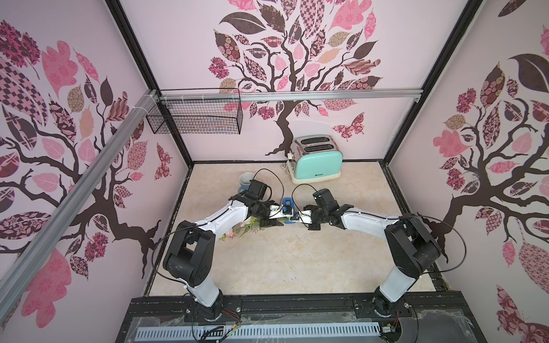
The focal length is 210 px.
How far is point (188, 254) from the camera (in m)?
0.483
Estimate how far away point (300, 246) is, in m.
0.908
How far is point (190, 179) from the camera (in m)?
1.160
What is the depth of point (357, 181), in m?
1.141
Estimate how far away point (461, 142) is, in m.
0.771
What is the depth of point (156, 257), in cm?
92.5
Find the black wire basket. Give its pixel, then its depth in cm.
(164, 117), 98.0 cm
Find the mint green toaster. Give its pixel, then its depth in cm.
(318, 158), 101.0 cm
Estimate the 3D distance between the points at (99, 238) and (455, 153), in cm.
128.1
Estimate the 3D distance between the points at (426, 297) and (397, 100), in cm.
86.5
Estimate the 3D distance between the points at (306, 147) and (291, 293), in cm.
65.5
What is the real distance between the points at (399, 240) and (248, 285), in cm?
58.4
